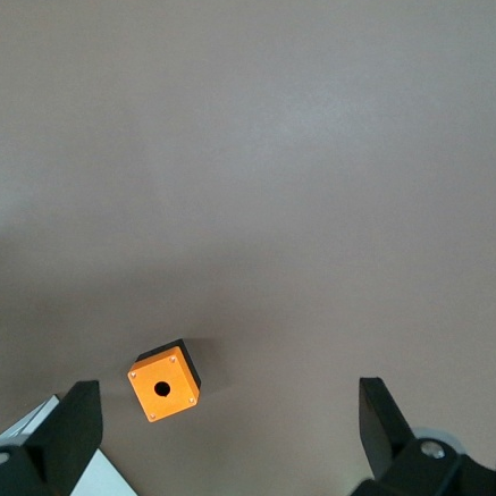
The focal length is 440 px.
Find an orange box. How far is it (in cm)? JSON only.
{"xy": [164, 379], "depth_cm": 59.5}
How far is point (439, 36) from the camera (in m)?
0.607
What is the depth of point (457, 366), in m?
0.663
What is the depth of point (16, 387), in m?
0.656
